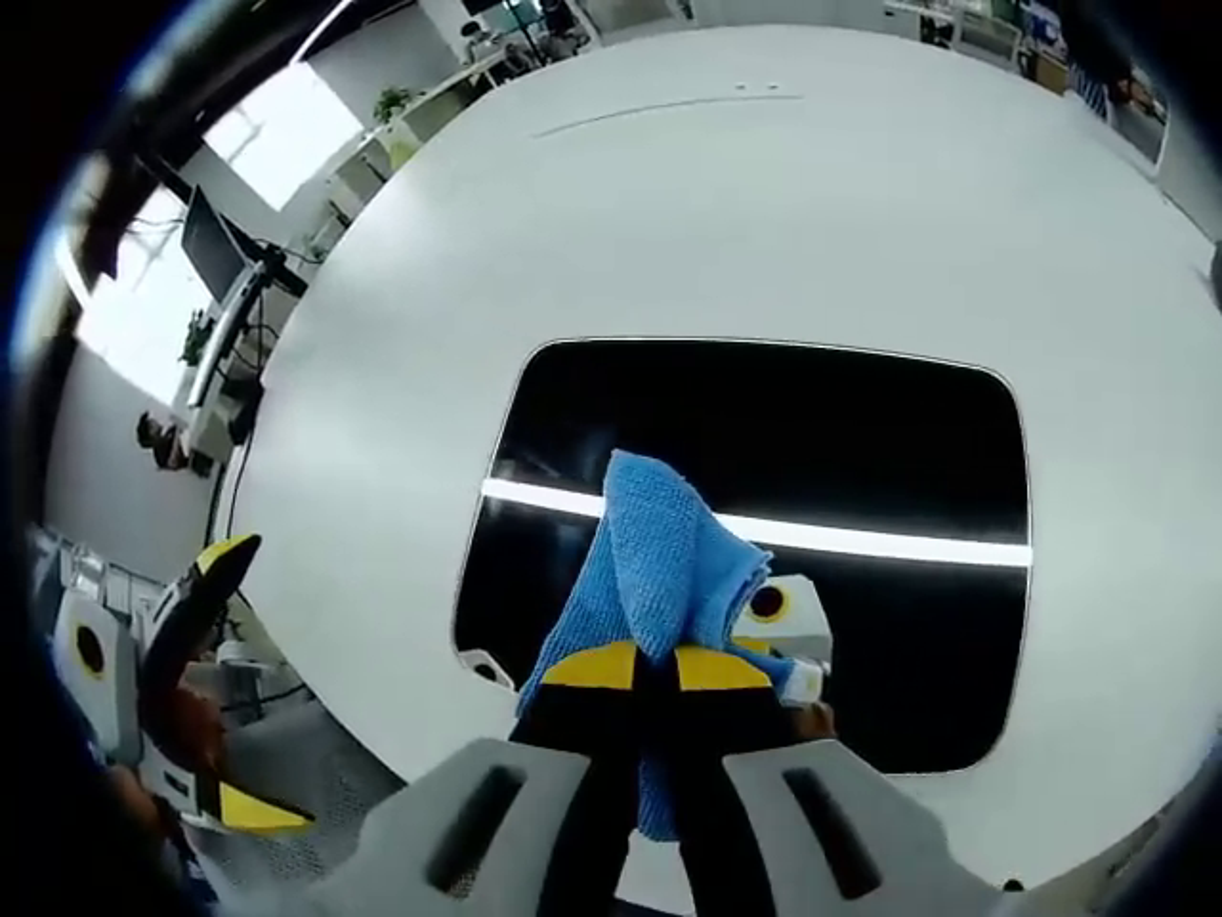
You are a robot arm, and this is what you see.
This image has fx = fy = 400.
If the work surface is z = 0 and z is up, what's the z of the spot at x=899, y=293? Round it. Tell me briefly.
Measured up from the work surface, the spot at x=899, y=293 is at 0 cm.

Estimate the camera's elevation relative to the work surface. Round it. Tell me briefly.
The camera is 15 cm above the work surface.

